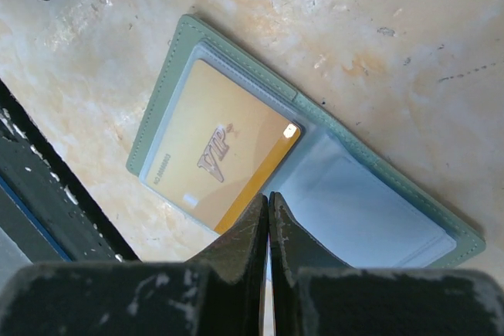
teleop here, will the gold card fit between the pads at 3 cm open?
no

